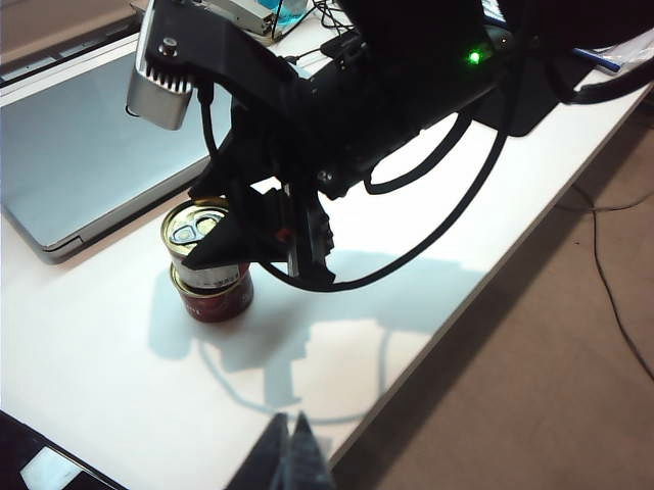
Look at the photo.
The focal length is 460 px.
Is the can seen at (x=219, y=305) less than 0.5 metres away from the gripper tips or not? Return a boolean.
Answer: True
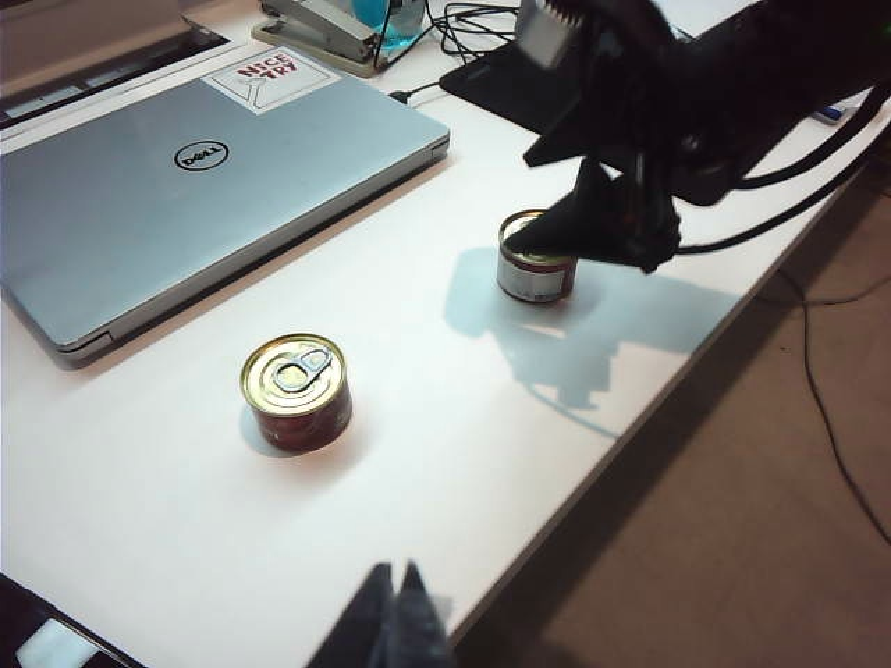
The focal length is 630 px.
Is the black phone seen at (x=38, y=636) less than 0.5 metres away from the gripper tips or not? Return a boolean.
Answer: True
